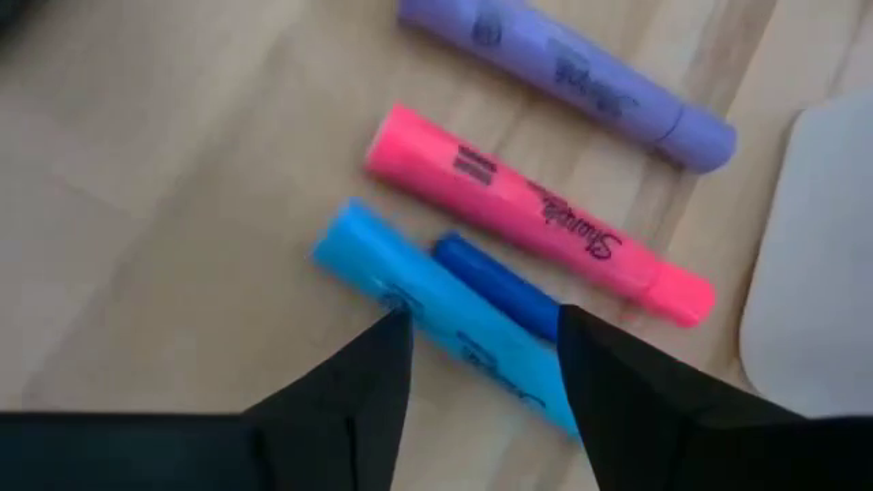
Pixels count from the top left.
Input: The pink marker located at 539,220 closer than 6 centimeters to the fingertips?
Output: yes
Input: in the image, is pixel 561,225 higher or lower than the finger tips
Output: higher
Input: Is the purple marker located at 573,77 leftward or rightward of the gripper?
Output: right
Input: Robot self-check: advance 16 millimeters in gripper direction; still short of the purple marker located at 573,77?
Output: yes
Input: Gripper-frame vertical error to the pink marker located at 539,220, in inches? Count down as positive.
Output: -0.9
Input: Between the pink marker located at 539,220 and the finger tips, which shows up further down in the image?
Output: the finger tips
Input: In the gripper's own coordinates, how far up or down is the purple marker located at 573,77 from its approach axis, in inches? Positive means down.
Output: -2.3
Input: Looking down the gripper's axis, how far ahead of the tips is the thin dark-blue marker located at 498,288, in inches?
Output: 0.4
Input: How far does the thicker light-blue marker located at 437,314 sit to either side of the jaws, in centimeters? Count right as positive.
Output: -1.1
